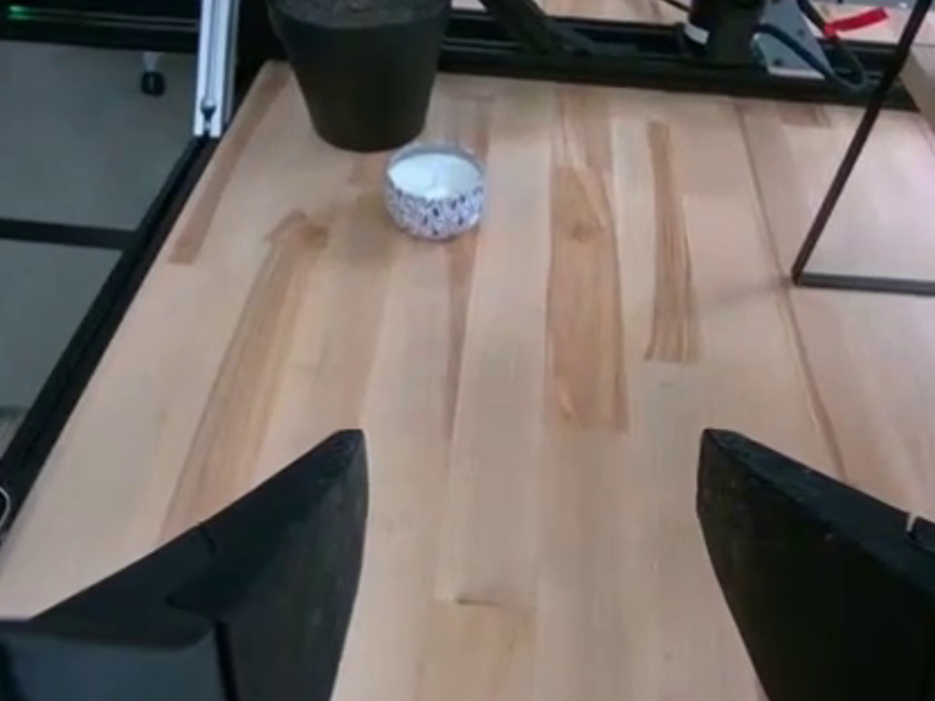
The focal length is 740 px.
Q1. Give your best guess for how wide the lone whitish cup is. I need it in centimetres. Number only.
A1. 5.8

Q2. How far are the lone whitish cup at (434, 187) and the bench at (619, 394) from each other? I need it in centimetres. Number only.
A2. 16.2

Q3. How far does the camera sit from the bench? I need it in centimetres. Number only.
A3. 37.9

